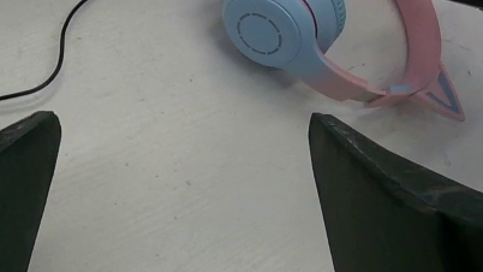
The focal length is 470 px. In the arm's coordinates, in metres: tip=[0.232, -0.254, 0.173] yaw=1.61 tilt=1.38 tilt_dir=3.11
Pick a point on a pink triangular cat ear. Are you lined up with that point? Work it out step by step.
Pink triangular cat ear: pixel (439, 96)
Where the gripper would land if lowered vertically: (101, 215)
Gap right in the image ≈ 0.247 m
Gap up in the image ≈ 0.100 m
Image right, in the arm's axes = (cos(yaw), sin(yaw)) = (cos(1.61), sin(1.61)) = (-0.039, 0.999)
Image up, in the arm's axes = (-sin(yaw), cos(yaw)) = (-0.999, -0.039)
Move = gap right * image right + gap up * image up = 0.247 * (-0.039, 0.999) + 0.100 * (-0.999, -0.039) = (-0.110, 0.243) m
Goal = tip + move = (0.232, -0.254) + (-0.110, 0.243) = (0.122, -0.011) m
Distance to move = sqrt((-0.110)^2 + 0.243^2) = 0.267 m
Lined up (within 0.02 m)? 0.267 >= 0.02, so no
